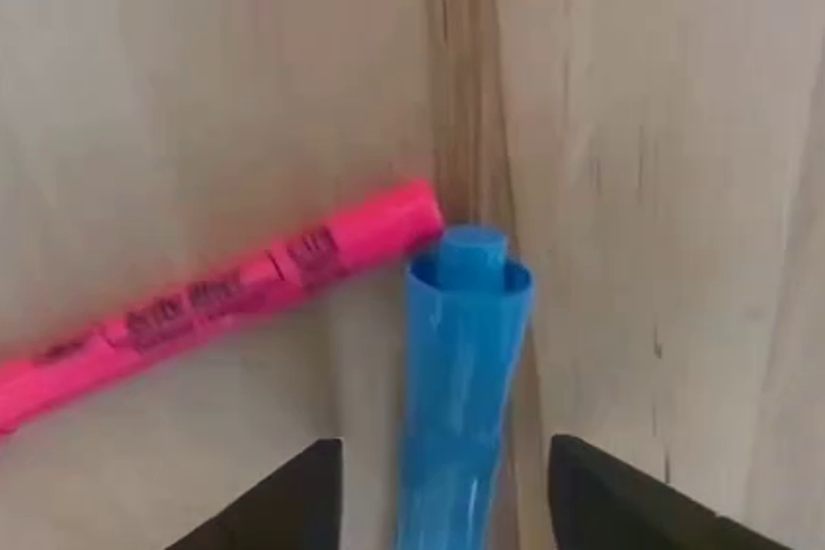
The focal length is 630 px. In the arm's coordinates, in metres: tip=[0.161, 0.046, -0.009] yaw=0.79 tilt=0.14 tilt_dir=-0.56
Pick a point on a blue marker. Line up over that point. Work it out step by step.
Blue marker: pixel (453, 430)
Where the gripper would land: (451, 463)
Error right in the image ≈ -0.002 m
Error up in the image ≈ 0.013 m
Image right, in the arm's axes = (cos(yaw), sin(yaw)) = (cos(0.79), sin(0.79)) = (0.704, 0.710)
Image up, in the arm's axes = (-sin(yaw), cos(yaw)) = (-0.710, 0.704)
Move = error right × image right + error up × image up = -0.002 × (0.704, 0.710) + 0.013 × (-0.710, 0.704) = (-0.011, 0.008) m
Target = tip + move = (0.161, 0.046) + (-0.011, 0.008) = (0.150, 0.054) m
Distance to move = √((-0.011)² + 0.008²) = 0.014 m
Already lined up (within 0.02 m)? 0.014 < 0.02, so yes
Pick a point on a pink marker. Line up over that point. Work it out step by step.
Pink marker: pixel (123, 352)
Where the gripper would land: (451, 463)
Error right in the image ≈ -0.051 m
Error up in the image ≈ 0.023 m
Image right, in the arm's axes = (cos(yaw), sin(yaw)) = (cos(0.79), sin(0.79)) = (0.704, 0.710)
Image up, in the arm's axes = (-sin(yaw), cos(yaw)) = (-0.710, 0.704)
Move = error right × image right + error up × image up = -0.051 × (0.704, 0.710) + 0.023 × (-0.710, 0.704) = (-0.052, -0.020) m
Target = tip + move = (0.161, 0.046) + (-0.052, -0.020) = (0.109, 0.026) m
Distance to move = √((-0.052)² + (-0.020)²) = 0.056 m
Already lined up (within 0.02 m)? 0.056 ≥ 0.02, so no
